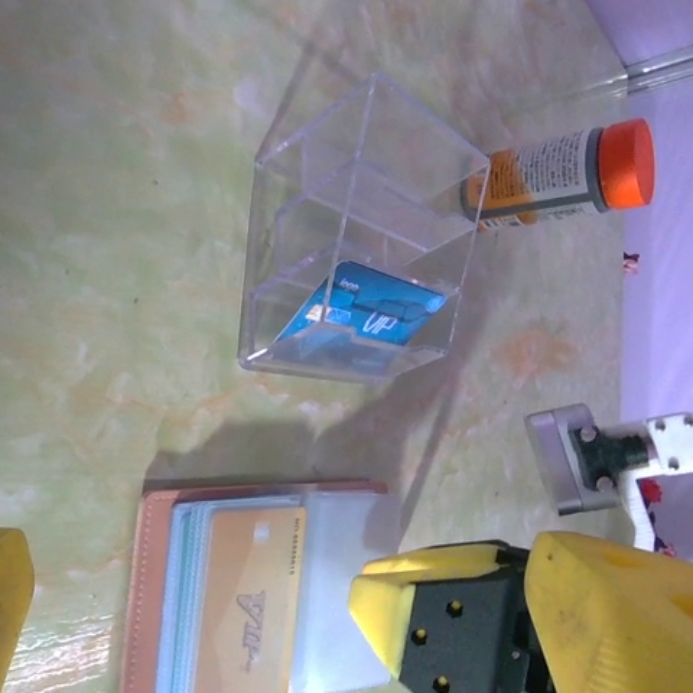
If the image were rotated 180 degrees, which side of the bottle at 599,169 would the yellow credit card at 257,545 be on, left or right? right
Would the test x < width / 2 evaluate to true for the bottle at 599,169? no
